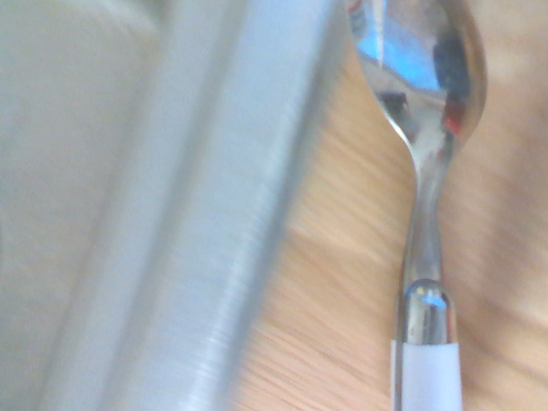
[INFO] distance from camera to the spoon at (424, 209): 0.166 m.
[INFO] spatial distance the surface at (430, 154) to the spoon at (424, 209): 0.014 m.
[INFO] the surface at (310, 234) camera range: 0.172 m.
